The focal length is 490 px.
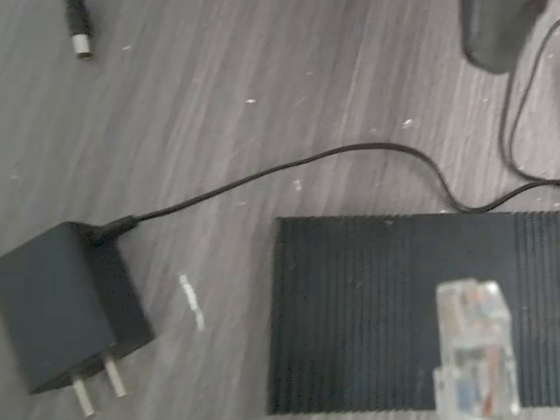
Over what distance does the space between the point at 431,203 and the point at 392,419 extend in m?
0.084

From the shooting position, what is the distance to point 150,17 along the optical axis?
264 millimetres

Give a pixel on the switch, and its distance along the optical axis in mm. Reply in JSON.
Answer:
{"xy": [352, 311], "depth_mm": 182}

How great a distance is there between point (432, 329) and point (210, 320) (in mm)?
98

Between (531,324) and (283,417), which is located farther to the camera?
(283,417)

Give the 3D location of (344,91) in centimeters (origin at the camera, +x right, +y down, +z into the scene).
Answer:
(3.0, -5.0, 22.5)

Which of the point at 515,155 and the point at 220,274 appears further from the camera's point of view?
the point at 220,274

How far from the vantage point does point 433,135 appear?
20.7 centimetres

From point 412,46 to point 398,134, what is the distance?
0.040 meters

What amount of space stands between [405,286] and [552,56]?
0.387 feet

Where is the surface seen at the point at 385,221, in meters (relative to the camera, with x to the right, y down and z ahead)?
(0.039, 0.004, 0.183)

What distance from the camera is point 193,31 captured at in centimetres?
25.5

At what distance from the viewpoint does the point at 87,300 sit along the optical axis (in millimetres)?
219

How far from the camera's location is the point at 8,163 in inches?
10.75

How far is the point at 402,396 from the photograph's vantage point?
17.0 cm

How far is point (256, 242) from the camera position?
0.228 metres

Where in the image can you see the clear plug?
(476, 342)

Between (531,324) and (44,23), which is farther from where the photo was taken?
(44,23)

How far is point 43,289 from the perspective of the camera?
0.225 meters
